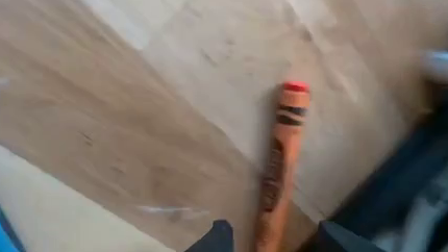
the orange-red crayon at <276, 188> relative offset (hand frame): 0.0 cm left, 0.6 cm up, 2.5 cm forward
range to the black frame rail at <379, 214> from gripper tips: 5.6 cm
